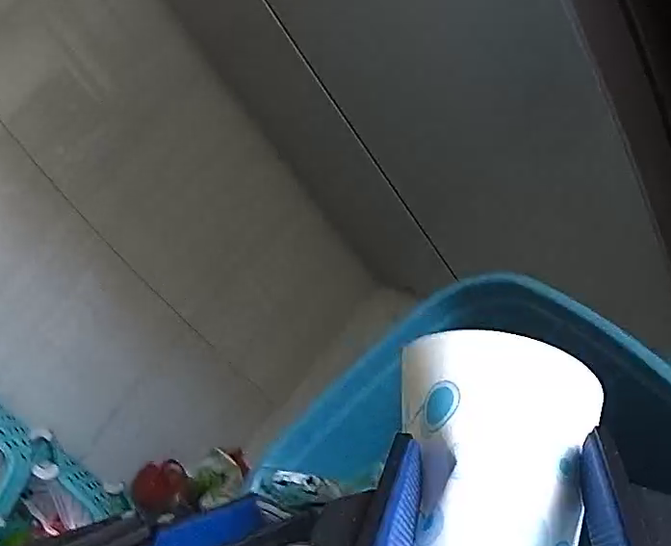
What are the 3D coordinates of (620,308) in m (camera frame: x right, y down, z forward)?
(0.402, 0.049, 0.768)

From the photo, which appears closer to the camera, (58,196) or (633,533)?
(633,533)

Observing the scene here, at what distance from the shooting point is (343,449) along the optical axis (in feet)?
1.01

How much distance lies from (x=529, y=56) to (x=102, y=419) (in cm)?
121.8

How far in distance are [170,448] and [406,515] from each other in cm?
144.4

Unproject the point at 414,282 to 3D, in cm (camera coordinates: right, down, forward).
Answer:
(18.3, 2.2, 136.4)

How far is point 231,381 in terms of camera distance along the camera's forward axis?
4.797 feet

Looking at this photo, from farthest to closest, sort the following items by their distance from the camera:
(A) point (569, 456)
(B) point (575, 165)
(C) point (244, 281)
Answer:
1. (C) point (244, 281)
2. (B) point (575, 165)
3. (A) point (569, 456)

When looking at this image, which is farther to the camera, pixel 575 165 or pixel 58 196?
pixel 58 196

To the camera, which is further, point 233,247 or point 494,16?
point 233,247

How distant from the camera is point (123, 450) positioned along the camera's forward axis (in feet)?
4.44

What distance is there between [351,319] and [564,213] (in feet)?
3.08

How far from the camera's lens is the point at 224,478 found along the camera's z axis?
1384 millimetres

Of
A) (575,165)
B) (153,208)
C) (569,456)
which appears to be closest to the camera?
(569,456)

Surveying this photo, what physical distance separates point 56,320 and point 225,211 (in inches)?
18.32

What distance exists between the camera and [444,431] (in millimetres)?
117

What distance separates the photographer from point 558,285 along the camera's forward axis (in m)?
0.86

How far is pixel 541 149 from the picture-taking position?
25.14 inches

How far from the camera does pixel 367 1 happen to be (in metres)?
0.67

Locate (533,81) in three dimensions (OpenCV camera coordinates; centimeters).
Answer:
(19.5, -20.1, 56.2)

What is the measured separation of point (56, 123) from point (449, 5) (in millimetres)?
915

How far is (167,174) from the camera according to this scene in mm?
1277

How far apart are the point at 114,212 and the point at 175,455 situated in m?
0.61
